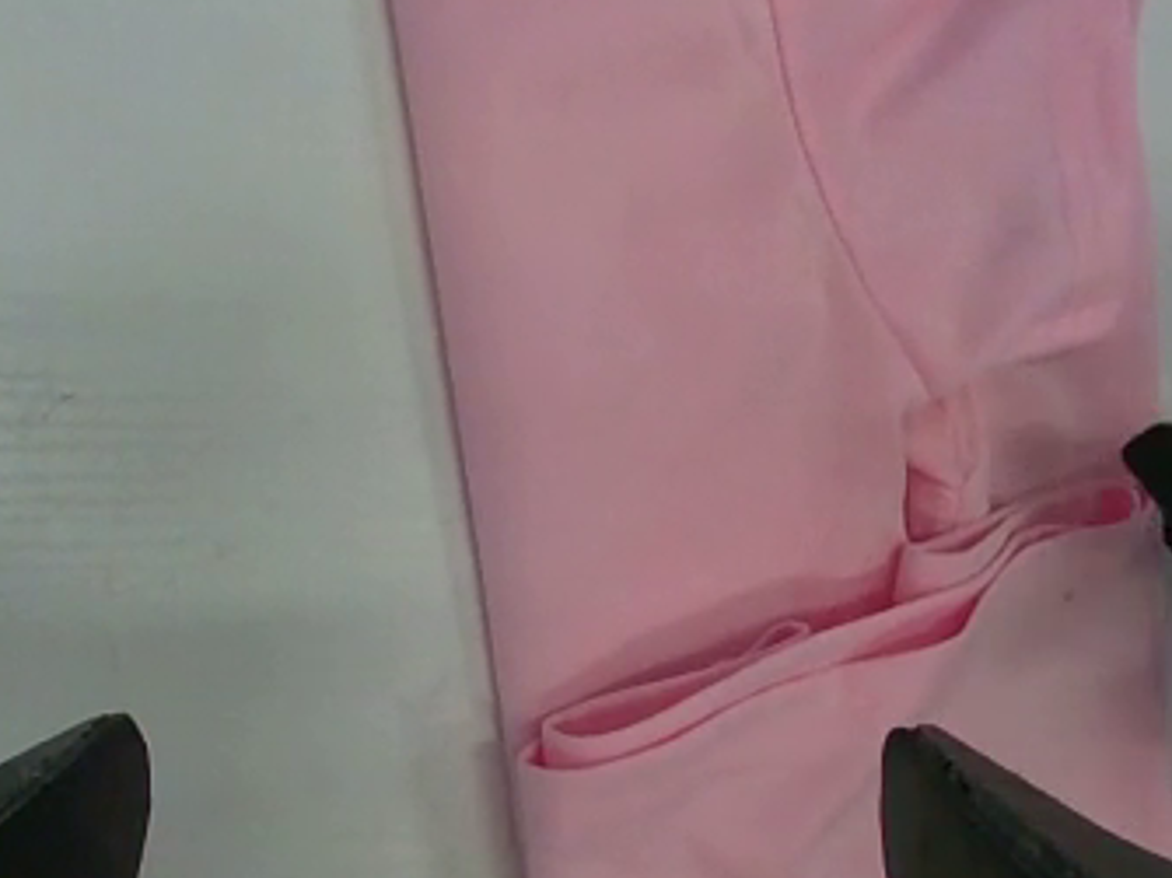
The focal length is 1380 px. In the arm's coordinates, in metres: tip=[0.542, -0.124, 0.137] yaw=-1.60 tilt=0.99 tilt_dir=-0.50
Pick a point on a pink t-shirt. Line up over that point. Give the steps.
Pink t-shirt: at (767, 12)
Spot straight below the gripper: (168, 659)
Offset right in the image ~ 0.136 m
Offset up in the image ~ 0.142 m
Image right, in the arm's axes = (cos(yaw), sin(yaw)) = (cos(-1.60), sin(-1.60)) = (-0.029, -1.000)
Image up, in the arm's axes = (-sin(yaw), cos(yaw)) = (1.000, -0.029)
Move = offset right * image right + offset up * image up = 0.136 * (-0.029, -1.000) + 0.142 * (1.000, -0.029) = (0.138, -0.140) m
Goal = tip + move = (0.542, -0.124) + (0.138, -0.140) = (0.680, -0.264) m
Length of the move = sqrt(0.138**2 + (-0.140)**2) = 0.197 m
Lined up before moving (within 0.02 m)? 0.197 >= 0.02, so no
